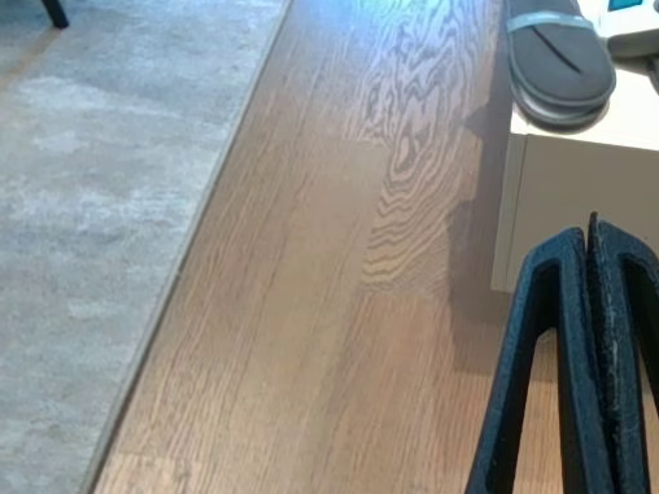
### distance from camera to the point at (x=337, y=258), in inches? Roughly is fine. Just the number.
53

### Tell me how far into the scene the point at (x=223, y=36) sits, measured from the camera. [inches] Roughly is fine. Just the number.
67

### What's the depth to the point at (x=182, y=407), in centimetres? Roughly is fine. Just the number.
120

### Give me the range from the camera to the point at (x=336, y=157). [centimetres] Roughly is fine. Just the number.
149

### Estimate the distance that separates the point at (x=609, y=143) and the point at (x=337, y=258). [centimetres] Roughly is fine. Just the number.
54

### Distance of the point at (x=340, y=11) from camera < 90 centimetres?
No

